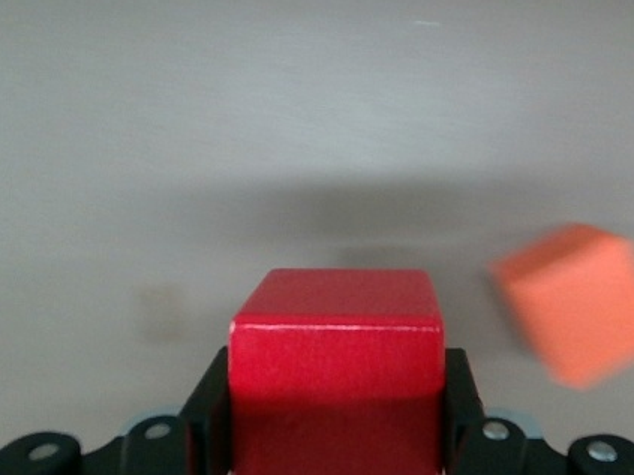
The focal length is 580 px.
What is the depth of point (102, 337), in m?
0.288
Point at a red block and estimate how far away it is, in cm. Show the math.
Pixel: (334, 348)
Edge pixels: (230, 391), (441, 391)
Apparent size = 441 - 230 = 211 px
Actual size ~ 5.0 cm
Distance = focal length * actual size / apparent size = 580 * 5.0 / 211 = 13.7 cm
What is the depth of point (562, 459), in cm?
11.4
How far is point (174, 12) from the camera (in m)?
0.285
